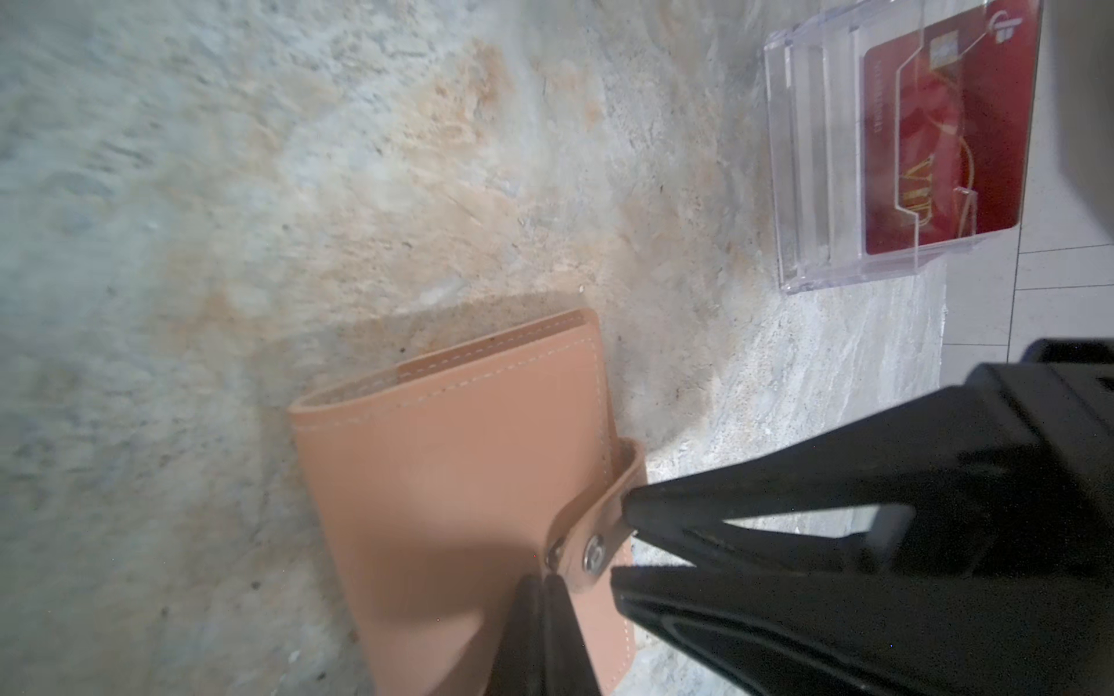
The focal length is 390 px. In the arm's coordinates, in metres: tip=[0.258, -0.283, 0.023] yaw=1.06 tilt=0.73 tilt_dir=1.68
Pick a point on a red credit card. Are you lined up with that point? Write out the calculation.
Red credit card: pixel (946, 95)
Going straight down, the gripper lands at: (509, 566)
Error right in the image ≈ 0.174 m
Error up in the image ≈ 0.148 m
Image right, in the arm's axes = (cos(yaw), sin(yaw)) = (cos(1.06), sin(1.06)) = (0.489, 0.872)
Image up, in the arm's axes = (-sin(yaw), cos(yaw)) = (-0.872, 0.489)
Move = error right * image right + error up * image up = 0.174 * (0.489, 0.872) + 0.148 * (-0.872, 0.489) = (-0.044, 0.224) m
New position = tip + move = (0.258, -0.283) + (-0.044, 0.224) = (0.214, -0.059) m
Distance to move = sqrt((-0.044)^2 + 0.224^2) = 0.228 m
Lined up (within 0.02 m)? 0.228 >= 0.02, so no
